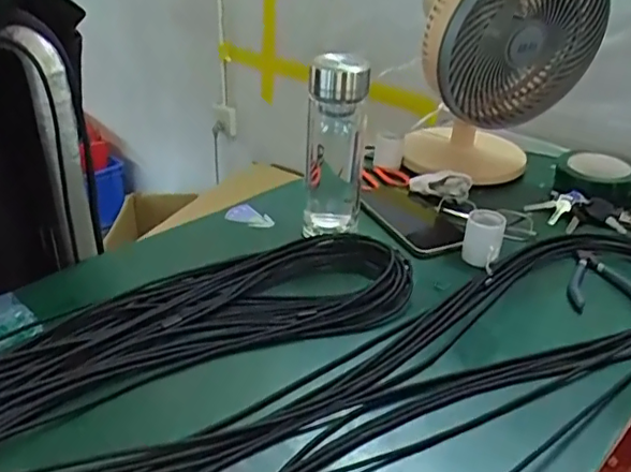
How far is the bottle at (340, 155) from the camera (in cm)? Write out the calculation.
Edges: (339, 52), (332, 233)
True size ≈ 20.5 cm
Size in the image = sqrt((339 - 332)^2 + (233 - 52)^2) = 181 px
Focal length ≈ 610 px
Depth = focal length * true size / size in the image = 610 * 20.5 / 181 = 69.1 cm
